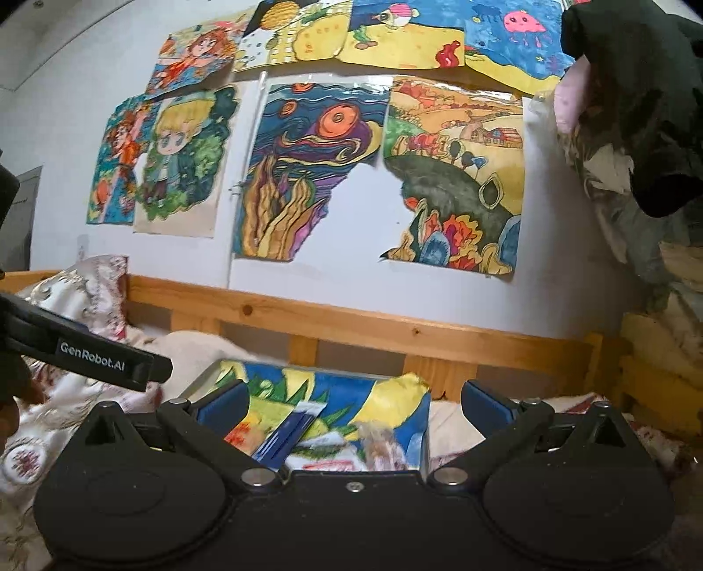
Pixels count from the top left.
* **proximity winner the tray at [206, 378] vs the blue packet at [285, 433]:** blue packet
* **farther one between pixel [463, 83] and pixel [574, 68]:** pixel [463, 83]
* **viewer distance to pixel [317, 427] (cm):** 44.2
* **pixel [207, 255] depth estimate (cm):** 62.8
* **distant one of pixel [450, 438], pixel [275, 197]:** pixel [275, 197]
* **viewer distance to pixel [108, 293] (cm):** 50.4
